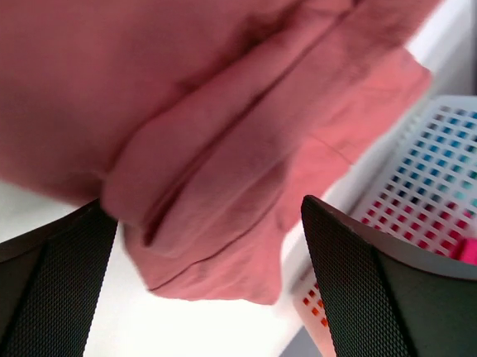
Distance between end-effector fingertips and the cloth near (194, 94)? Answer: 4.7 centimetres.
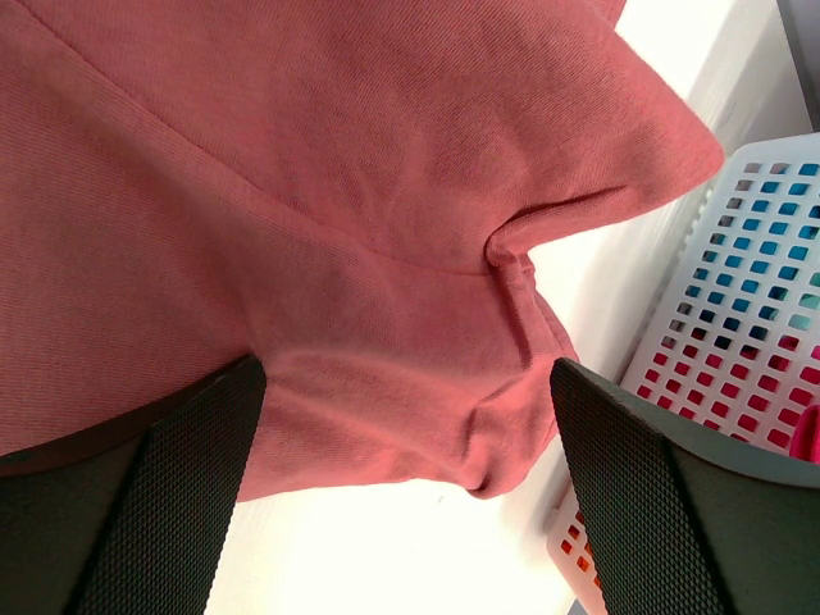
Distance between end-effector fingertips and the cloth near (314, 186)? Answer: 5.7 centimetres.
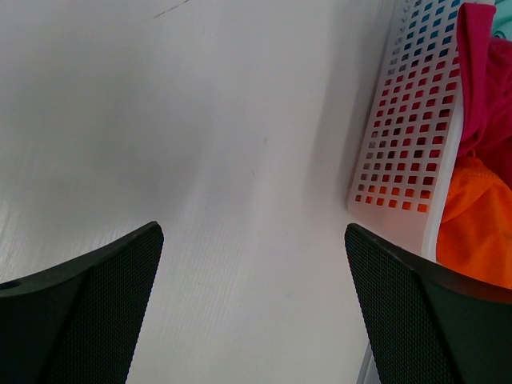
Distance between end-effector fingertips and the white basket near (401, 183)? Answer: 15.8 centimetres.
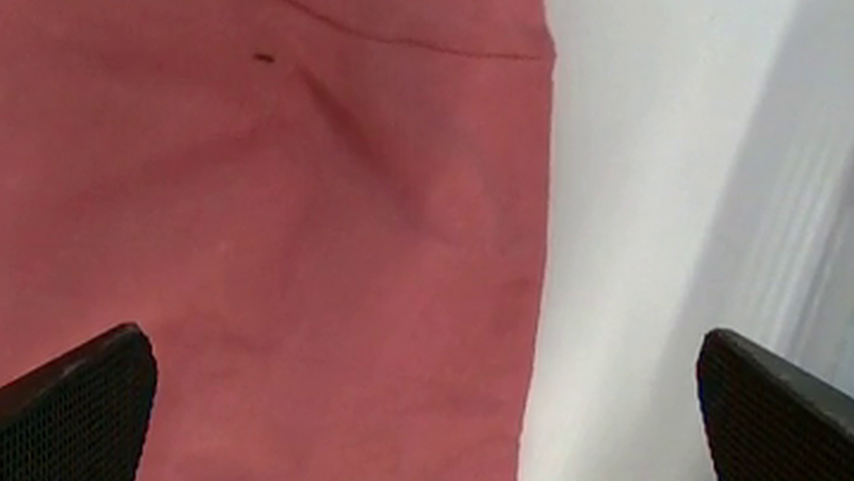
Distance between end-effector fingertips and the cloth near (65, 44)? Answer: 11.7 centimetres.
